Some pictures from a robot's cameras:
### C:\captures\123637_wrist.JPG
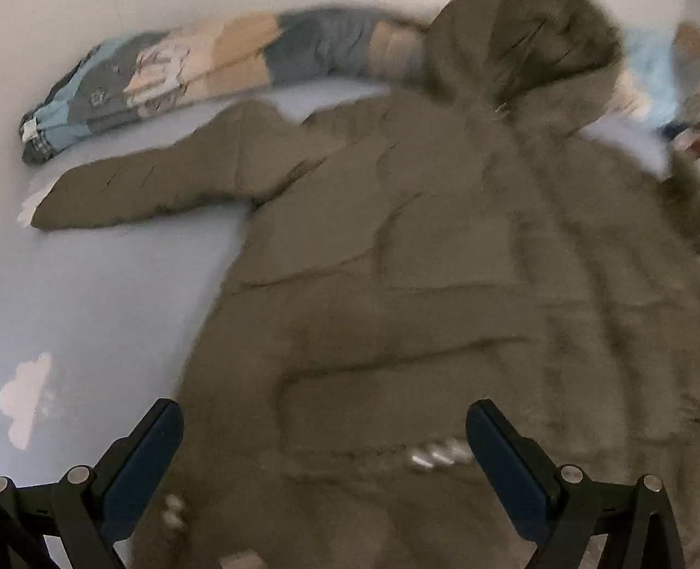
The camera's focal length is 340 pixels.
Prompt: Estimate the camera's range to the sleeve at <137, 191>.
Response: 11.5 inches.

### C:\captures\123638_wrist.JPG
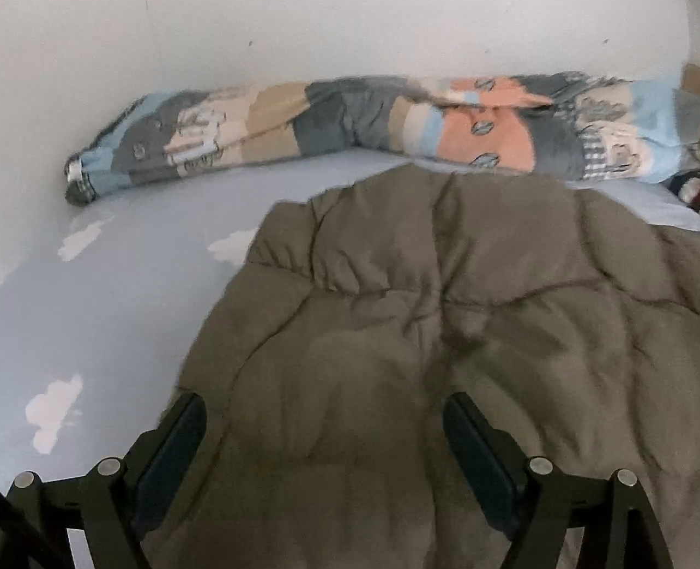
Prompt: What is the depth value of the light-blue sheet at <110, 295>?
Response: 14.0 inches.

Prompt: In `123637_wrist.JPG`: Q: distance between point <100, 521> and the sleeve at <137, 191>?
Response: 13.2 inches.

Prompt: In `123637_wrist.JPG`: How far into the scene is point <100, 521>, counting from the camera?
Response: 1.7 inches.

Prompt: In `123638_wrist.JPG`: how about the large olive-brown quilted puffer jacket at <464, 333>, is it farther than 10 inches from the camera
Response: No.

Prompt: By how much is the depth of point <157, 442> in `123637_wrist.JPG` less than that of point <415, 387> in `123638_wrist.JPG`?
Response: 2.3 inches.

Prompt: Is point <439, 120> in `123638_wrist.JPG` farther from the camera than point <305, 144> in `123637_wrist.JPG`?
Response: Yes.

